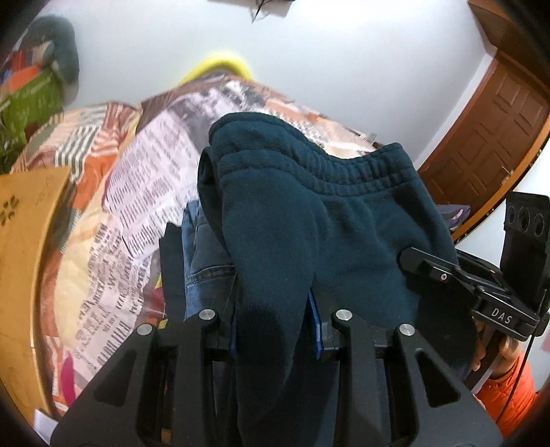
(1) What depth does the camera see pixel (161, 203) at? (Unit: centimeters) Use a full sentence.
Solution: Seen from the camera, pixel (161, 203) lies at a depth of 24.9 centimeters.
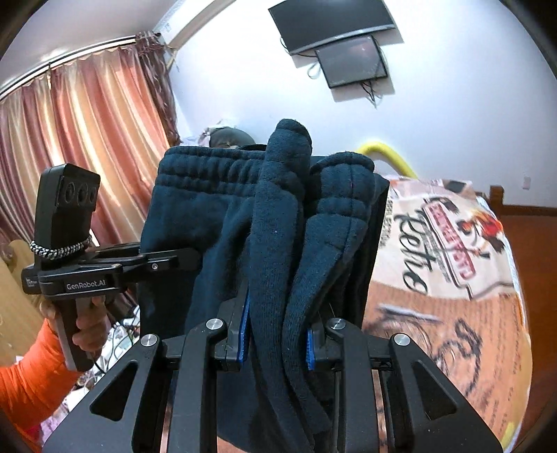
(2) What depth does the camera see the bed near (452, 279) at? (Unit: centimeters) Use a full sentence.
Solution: Seen from the camera, the bed near (452, 279) lies at a depth of 29.9 centimeters.
